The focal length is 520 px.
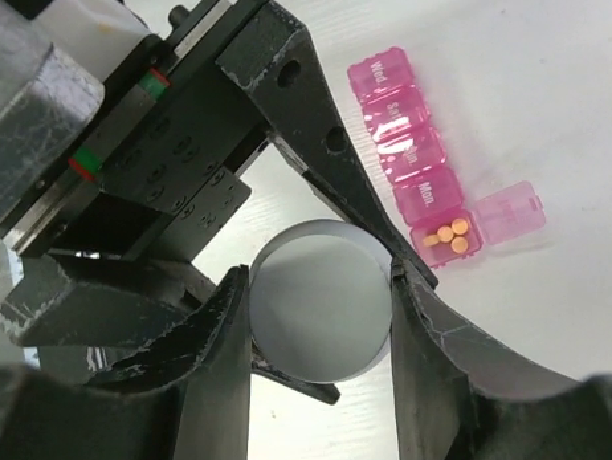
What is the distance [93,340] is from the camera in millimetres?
134

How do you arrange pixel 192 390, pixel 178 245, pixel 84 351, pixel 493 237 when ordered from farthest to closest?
pixel 84 351 → pixel 493 237 → pixel 178 245 → pixel 192 390

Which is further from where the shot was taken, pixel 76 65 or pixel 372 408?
pixel 372 408

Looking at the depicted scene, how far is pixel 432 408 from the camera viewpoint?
0.277ft

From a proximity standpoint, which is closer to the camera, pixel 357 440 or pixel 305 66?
pixel 305 66

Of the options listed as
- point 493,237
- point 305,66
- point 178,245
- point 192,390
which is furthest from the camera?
point 493,237

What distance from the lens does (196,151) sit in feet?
0.475

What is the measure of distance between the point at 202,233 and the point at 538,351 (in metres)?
0.226

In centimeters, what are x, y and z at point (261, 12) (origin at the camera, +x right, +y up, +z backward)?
(-1.0, 5.1, -11.9)

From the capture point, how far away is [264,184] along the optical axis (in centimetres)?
36.7

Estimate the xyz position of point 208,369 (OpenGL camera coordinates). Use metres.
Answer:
(-0.014, -0.021, -0.078)

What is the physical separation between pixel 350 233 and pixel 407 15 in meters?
0.263

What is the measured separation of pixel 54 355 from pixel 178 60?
341 mm

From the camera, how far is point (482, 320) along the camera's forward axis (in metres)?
0.320

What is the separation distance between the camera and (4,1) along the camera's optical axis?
0.066 m

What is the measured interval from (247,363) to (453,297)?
237 mm

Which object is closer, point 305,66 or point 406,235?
point 305,66

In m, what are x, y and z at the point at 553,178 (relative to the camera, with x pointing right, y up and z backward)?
(0.155, 0.032, -0.315)

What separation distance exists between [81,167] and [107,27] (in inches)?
1.26

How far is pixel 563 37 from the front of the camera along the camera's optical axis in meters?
0.319

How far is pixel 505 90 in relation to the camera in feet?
1.071

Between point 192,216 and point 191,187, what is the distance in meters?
0.022

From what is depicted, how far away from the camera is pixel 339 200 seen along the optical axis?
162 millimetres
